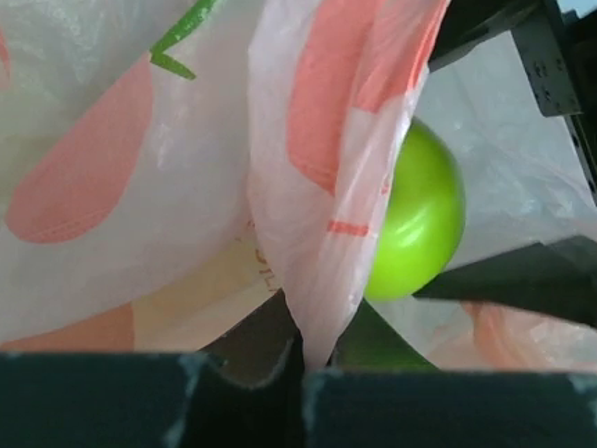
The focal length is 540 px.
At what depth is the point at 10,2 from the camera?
236 millimetres

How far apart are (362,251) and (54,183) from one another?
174mm

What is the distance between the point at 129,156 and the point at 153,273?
0.164ft

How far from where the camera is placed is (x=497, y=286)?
0.194 metres

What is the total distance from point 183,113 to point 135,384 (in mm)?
202

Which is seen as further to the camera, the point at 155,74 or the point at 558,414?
the point at 155,74

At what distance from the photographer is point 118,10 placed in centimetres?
25.7

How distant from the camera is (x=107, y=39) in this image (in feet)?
0.840

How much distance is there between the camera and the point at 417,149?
0.194 metres

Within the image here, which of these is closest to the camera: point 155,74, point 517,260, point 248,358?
point 248,358

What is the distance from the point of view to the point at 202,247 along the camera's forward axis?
23.6 cm

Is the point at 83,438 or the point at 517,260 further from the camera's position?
the point at 517,260

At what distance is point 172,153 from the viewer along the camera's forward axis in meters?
0.227

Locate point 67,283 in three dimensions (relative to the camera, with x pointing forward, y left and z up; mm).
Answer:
(233, 94, -24)

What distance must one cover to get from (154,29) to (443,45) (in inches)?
5.80

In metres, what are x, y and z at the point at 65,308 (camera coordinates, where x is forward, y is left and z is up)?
(0.232, 0.094, -0.034)

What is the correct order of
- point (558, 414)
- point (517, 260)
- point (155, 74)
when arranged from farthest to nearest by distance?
point (155, 74) → point (517, 260) → point (558, 414)

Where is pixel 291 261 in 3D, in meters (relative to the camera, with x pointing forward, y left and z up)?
(0.122, 0.001, -0.008)

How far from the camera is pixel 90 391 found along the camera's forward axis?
3.4 cm

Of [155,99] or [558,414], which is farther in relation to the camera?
[155,99]

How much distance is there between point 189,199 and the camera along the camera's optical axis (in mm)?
231

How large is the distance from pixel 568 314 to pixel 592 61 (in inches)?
3.30
